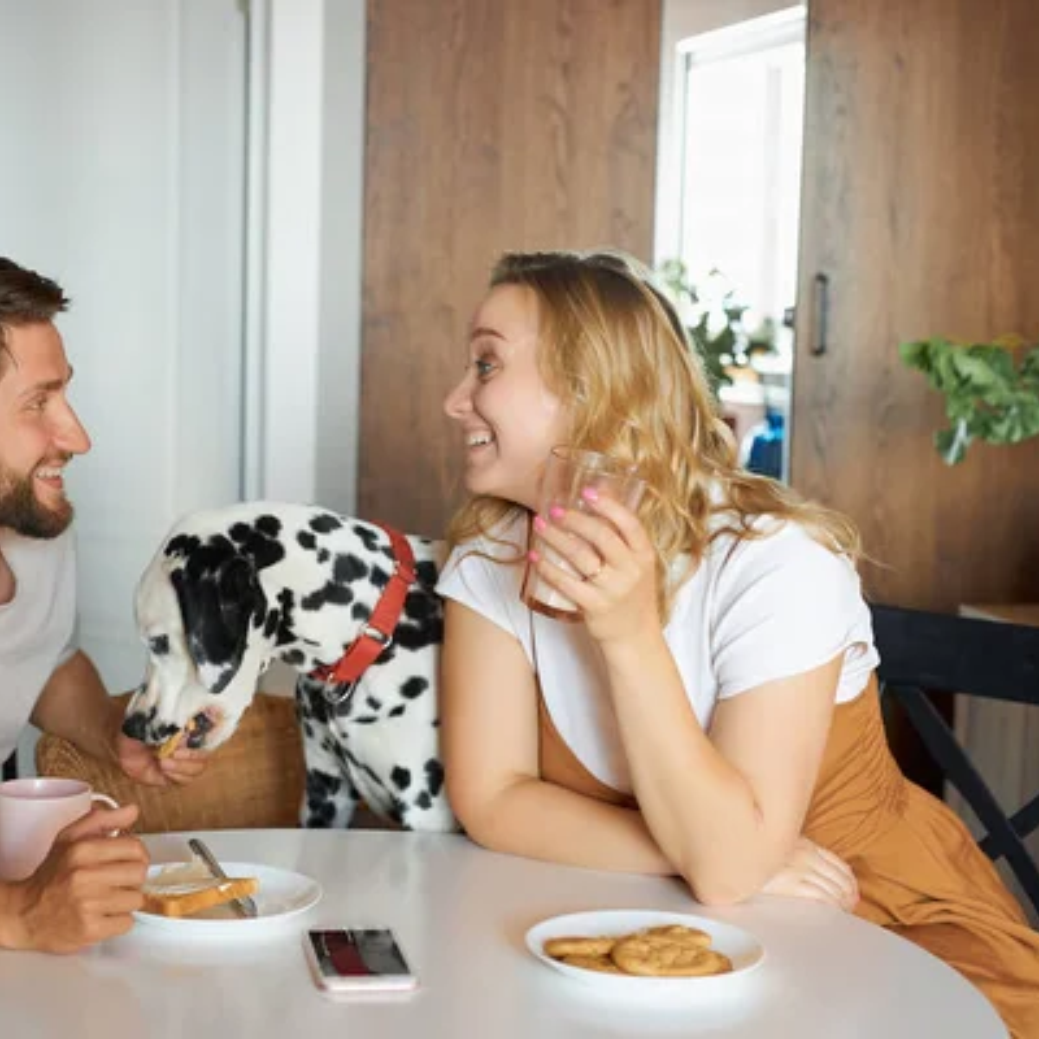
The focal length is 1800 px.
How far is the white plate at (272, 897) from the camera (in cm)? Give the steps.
Edges: (138, 911), (312, 911)
Physical size parallel to the image plane ≈ 14.7 cm
Size in the image = 312 − 138 = 174 px
Distance from the camera = focal length × physical size ÷ size in the image = 1800 × 14.7 ÷ 174 = 152.1 cm
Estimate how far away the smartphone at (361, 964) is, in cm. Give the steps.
Edges: (308, 963), (408, 961)
Physical size parallel to the image plane ≈ 7.6 cm
Size in the image = √((408 − 308)² + (963 − 961)²) = 100 px
Distance from the camera = focal length × physical size ÷ size in the image = 1800 × 7.6 ÷ 100 = 136.8 cm
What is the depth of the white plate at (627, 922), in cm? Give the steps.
Edges: (523, 943), (764, 961)
Physical size parallel to the image plane ≈ 19.0 cm
Size in the image = √((764 − 523)² + (961 − 943)²) = 242 px
Distance from the camera = focal length × physical size ÷ size in the image = 1800 × 19.0 ÷ 242 = 141.3 cm
